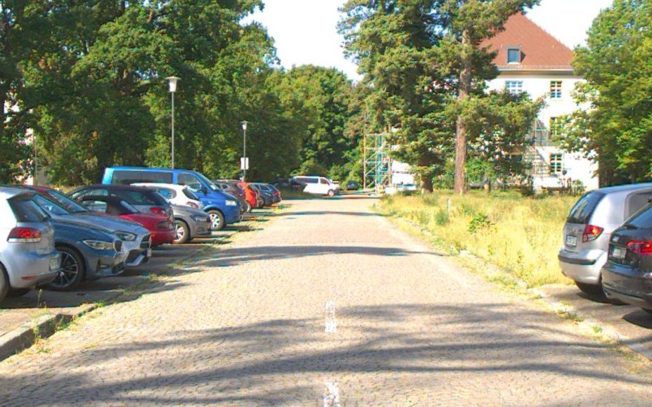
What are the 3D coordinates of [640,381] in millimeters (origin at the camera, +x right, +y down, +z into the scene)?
(2608, 1405, 9560)

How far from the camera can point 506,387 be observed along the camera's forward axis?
8.81m

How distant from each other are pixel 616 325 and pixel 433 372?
431 centimetres

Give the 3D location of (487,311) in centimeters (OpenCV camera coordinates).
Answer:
(199, 127, 1417)

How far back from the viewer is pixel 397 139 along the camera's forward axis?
3110 inches

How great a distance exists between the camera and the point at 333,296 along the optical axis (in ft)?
50.7

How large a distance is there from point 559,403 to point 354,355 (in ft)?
8.15

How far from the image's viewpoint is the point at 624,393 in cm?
885

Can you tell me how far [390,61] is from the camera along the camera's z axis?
75.5 m

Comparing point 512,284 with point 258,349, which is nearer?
point 258,349

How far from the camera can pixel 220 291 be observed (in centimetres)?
1640

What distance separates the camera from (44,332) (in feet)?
38.4

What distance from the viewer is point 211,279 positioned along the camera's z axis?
60.9 feet

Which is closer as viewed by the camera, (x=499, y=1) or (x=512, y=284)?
(x=512, y=284)

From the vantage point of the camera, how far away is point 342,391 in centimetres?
848

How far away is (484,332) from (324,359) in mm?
2605

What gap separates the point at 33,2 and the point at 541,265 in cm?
6580

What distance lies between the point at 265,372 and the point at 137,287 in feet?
27.4

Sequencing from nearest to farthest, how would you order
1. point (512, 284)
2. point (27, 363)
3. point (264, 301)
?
1. point (27, 363)
2. point (264, 301)
3. point (512, 284)

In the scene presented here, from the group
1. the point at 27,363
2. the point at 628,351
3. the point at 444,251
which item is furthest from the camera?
the point at 444,251

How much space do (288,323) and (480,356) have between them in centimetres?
286

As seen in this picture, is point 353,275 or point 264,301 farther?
point 353,275

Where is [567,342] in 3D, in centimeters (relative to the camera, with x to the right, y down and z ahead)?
(244, 134, 1162)
